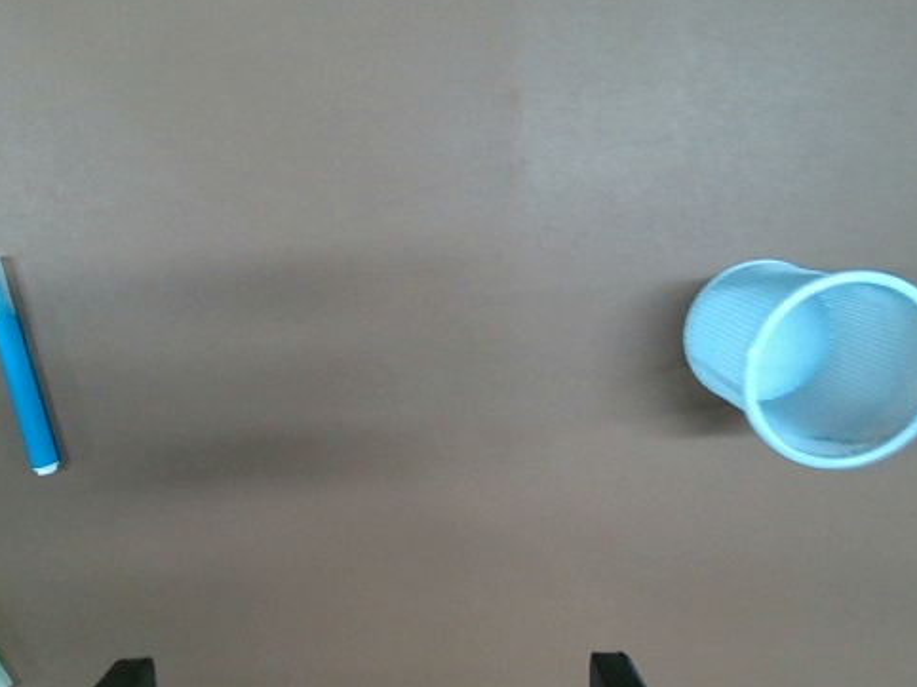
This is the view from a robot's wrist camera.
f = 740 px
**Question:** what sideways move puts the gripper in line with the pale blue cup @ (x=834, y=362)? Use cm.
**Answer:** That's 23.6 cm right.

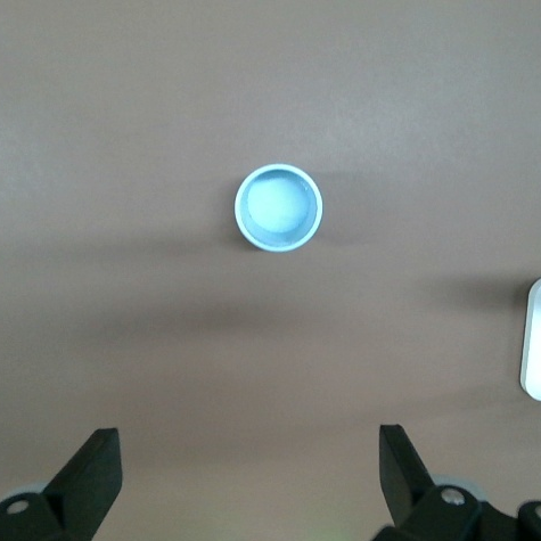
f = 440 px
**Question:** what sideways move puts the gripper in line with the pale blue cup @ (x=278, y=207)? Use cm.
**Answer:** That's 1.3 cm right.

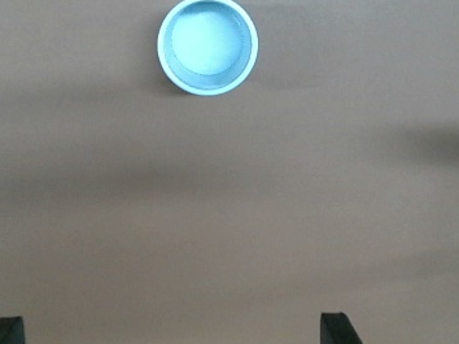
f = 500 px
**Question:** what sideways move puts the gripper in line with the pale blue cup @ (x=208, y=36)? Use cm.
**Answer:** That's 1.6 cm right.

